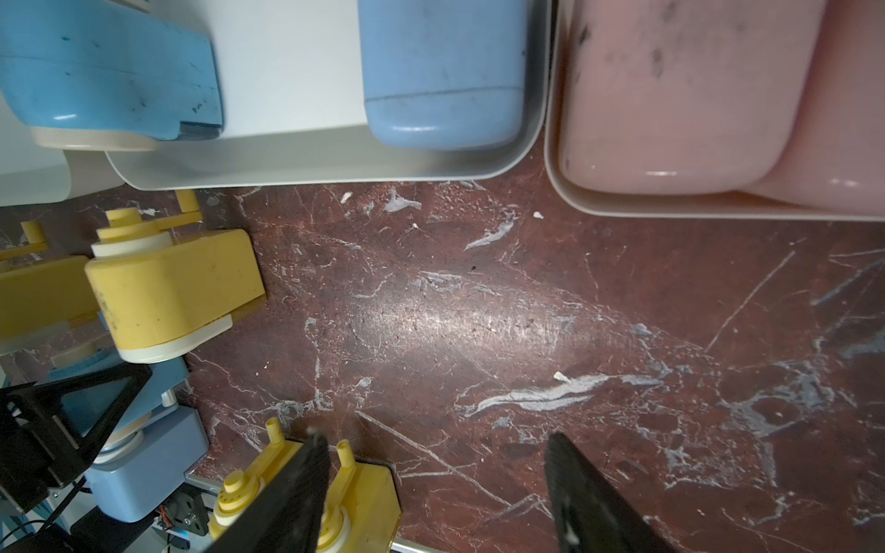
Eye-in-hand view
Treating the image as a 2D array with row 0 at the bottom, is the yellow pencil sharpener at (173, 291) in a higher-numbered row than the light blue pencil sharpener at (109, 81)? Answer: no
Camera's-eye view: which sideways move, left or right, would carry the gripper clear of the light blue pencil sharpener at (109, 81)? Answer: right
